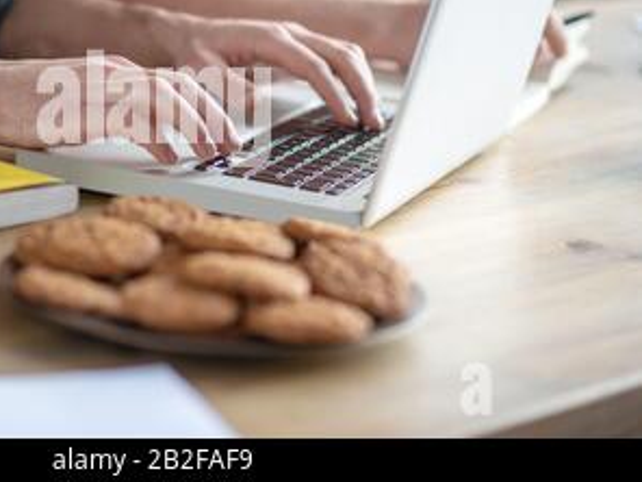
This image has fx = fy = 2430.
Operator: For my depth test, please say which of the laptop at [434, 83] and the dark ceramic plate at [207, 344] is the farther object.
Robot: the laptop
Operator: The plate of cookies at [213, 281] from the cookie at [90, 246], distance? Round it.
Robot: roughly 7 centimeters
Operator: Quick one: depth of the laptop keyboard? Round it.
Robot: roughly 145 centimeters
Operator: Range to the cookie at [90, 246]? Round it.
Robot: roughly 117 centimeters
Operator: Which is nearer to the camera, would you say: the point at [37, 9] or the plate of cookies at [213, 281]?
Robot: the plate of cookies at [213, 281]
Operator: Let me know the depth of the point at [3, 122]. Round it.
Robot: roughly 146 centimeters
